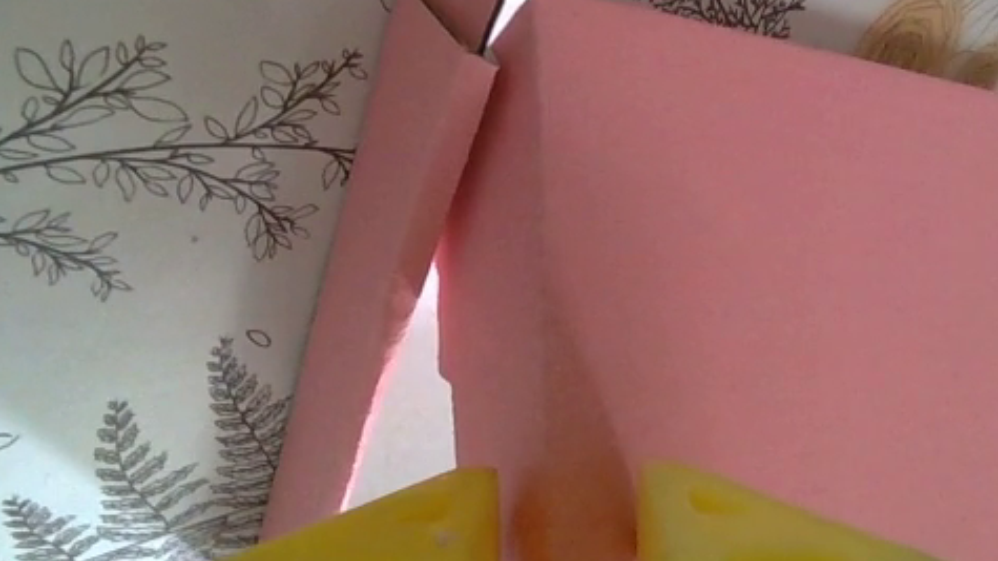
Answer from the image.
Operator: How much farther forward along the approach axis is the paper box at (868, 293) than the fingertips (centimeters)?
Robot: 4.6
